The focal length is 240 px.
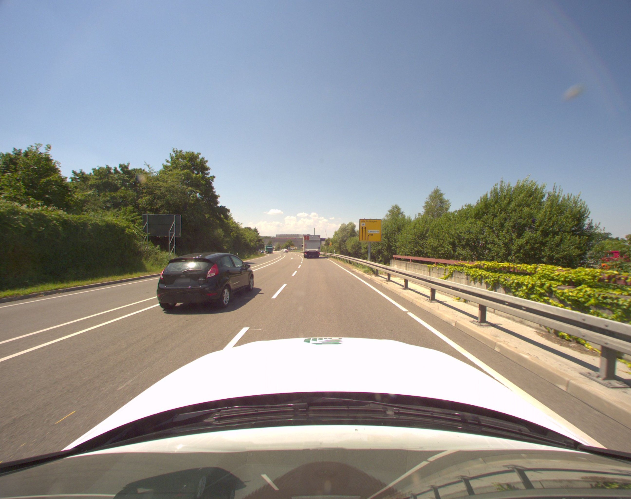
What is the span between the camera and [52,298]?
25.9ft

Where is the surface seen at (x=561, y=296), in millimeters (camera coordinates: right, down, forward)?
(4055, 799, 3963)

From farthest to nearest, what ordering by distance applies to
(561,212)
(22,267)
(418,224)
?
(418,224) → (561,212) → (22,267)

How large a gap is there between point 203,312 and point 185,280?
0.84 m

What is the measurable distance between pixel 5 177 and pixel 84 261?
582 centimetres

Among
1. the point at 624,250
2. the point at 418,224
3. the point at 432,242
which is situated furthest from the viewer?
the point at 418,224

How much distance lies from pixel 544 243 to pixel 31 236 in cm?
2580

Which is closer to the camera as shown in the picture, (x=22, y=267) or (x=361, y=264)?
(x=22, y=267)

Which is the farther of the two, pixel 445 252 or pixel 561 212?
pixel 445 252

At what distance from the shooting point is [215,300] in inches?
226

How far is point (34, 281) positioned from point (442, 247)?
25.3 m

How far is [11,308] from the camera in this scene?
6.48 m

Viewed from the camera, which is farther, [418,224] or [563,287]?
[418,224]

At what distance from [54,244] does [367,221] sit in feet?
64.3

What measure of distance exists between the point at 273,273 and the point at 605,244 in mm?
19666

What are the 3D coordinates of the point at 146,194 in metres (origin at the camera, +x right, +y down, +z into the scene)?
(-17.35, -5.28, 23.58)

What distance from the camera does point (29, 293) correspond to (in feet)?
25.9

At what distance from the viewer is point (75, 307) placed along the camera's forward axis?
6.44 meters

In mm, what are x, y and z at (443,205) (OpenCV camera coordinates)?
(15185, -5175, 28953)

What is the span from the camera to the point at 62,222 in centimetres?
1131

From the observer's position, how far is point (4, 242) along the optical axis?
30.4ft

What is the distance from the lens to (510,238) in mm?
14690

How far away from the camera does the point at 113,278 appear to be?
11613mm
